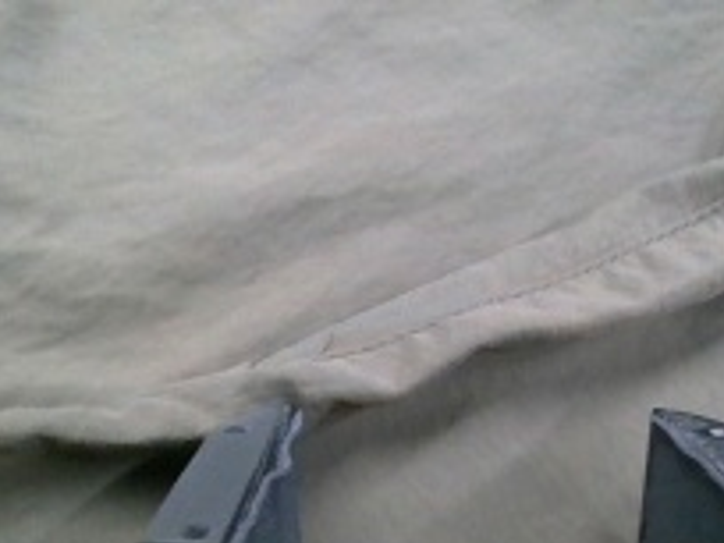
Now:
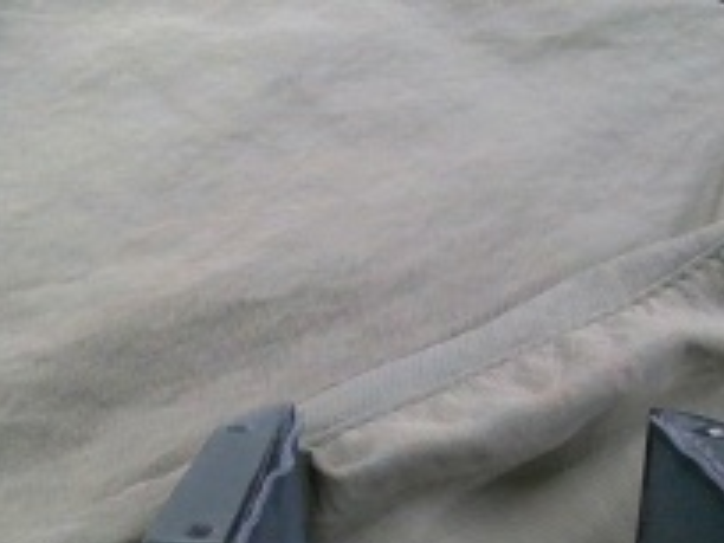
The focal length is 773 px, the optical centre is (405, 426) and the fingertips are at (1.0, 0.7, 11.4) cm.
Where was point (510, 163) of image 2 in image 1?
[543, 93]
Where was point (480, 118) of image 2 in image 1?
[515, 54]
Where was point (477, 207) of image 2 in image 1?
[514, 128]
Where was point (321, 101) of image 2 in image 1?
[370, 33]
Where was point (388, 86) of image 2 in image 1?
[431, 23]
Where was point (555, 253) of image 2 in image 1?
[587, 169]
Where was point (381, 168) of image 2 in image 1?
[427, 93]
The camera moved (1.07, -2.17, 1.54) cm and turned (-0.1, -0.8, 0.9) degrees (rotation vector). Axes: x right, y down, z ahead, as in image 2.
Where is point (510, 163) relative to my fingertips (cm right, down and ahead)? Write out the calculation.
In image 1: (543, 93)
Lens distortion: small
Corrected for the turn = (543, 93) rotated by (0.1, 0.8, -0.9) degrees = (549, 88)
Parallax in y = 88 − 163 = -75 px
Pixels from centre = 88 − 426 = -338 px
Depth = (focal length × move down − pixels from centre × move ahead) ÷ parallax = (773 × (-2.17) − (-338) × 1.54) ÷ (-75) = (-1677.41 − (-520.52)) ÷ (-75) = -1156.89 ÷ (-75) = 15.4 cm
Right of the camera = (x − centre x) × depth ÷ focal length = (510 − 405) × 15.4 ÷ 773 = 2.1 cm
Down from the camera = (y − centre y) × depth ÷ focal length = (163 − 426) × 15.4 ÷ 773 = -5.2 cm
Offset = (right, down, depth) − fingertips = (2.1, -5.2, 15.4) − (1.0, 0.7, 11.4) = (1.1, -5.9, 4.0) cm
Between the fingers? no
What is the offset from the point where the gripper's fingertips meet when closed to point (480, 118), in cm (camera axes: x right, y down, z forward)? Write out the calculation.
In image 1: (515, 54)
Lens distortion: small
Corrected for the turn = (515, 54) rotated by (0.1, 0.8, -0.9) degrees = (520, 50)
Parallax in y = 50 − 118 = -68 px
Pixels from centre = 50 − 426 = -376 px
Depth = (focal length × move down − pixels from centre × move ahead) ÷ parallax = (773 × (-2.17) − (-376) × 1.54) ÷ (-68) = (-1677.41 − (-579.04)) ÷ (-68) = -1098.37 ÷ (-68) = 16.2 cm
Right of the camera = (x − centre x) × depth ÷ focal length = (480 − 405) × 16.2 ÷ 773 = 1.6 cm
Down from the camera = (y − centre y) × depth ÷ focal length = (118 − 426) × 16.2 ÷ 773 = -6.5 cm
Offset = (right, down, depth) − fingertips = (1.6, -6.5, 16.2) − (1.0, 0.7, 11.4) = (0.6, -7.2, 4.8) cm
Between the fingers? no
